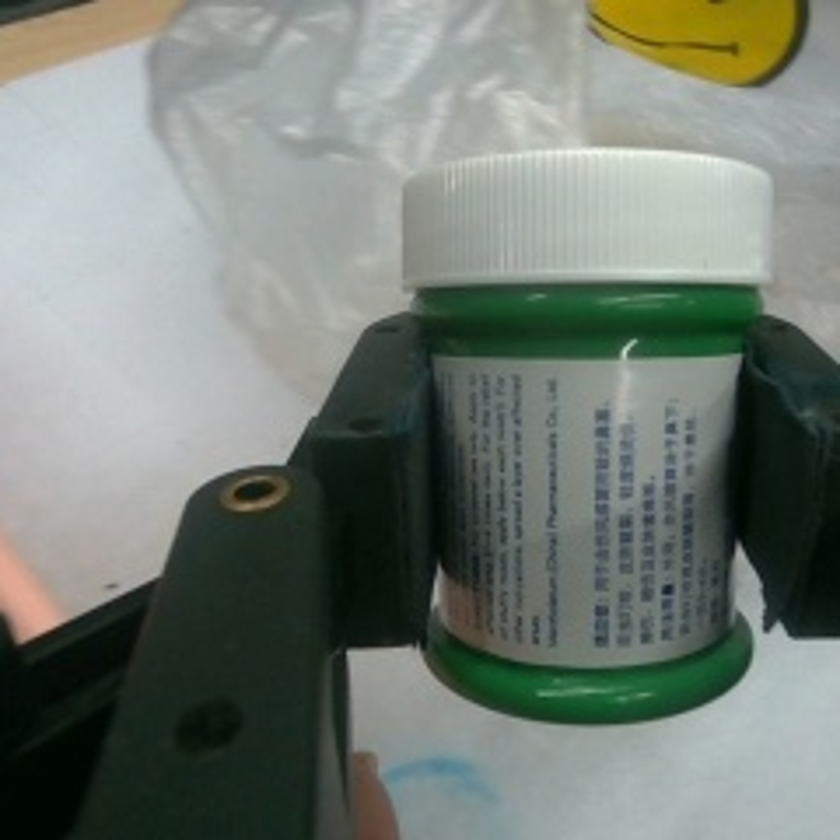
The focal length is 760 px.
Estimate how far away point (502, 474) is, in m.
0.09
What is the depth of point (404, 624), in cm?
8.2
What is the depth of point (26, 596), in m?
0.20
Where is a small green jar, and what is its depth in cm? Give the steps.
Location: (589, 253)
Opposite edges: (588, 152), (588, 722)
Size in the image = 722 - 152 = 570 px
Actual size: about 6.5 cm
Depth = focal length * actual size / size in the image = 760 * 6.5 / 570 = 8.7 cm
